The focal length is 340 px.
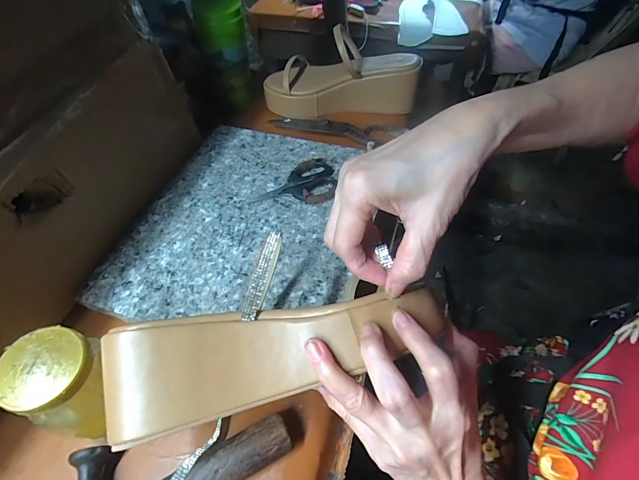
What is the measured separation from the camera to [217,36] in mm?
464

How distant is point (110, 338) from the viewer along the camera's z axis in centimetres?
21.6

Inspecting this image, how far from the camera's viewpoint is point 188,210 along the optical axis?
16.07 inches

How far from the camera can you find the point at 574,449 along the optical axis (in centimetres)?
24.8

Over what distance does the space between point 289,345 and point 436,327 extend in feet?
0.343

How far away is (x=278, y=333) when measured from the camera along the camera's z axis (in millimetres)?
231

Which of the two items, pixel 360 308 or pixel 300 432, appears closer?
pixel 360 308

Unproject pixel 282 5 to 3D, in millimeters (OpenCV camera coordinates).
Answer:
(-115, -728, 1068)

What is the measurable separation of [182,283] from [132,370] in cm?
14.8

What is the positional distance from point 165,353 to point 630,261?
126.2 cm

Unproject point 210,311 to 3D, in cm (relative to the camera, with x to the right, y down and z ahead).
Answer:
(-10.5, 6.8, 33.0)

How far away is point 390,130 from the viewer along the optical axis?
0.503m

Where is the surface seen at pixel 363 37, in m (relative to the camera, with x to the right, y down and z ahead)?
(0.129, -0.597, 1.015)

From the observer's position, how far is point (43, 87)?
0.294m

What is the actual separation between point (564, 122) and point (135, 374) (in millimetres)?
328

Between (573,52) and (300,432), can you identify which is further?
(573,52)

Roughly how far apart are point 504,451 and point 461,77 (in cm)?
111.5

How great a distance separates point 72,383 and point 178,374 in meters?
0.080

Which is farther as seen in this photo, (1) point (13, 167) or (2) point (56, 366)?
(1) point (13, 167)

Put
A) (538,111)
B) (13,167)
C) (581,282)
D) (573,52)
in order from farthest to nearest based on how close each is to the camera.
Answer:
(573,52)
(581,282)
(13,167)
(538,111)

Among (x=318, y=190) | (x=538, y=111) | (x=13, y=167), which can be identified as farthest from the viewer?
(x=318, y=190)

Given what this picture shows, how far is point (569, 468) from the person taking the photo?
0.248 meters

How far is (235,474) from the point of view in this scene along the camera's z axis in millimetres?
252
